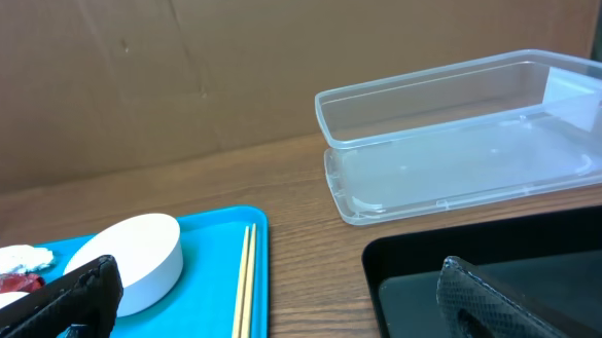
the black tray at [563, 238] approach depth from fingertips: 15.6 centimetres
the black tray left-right relation to gripper: right
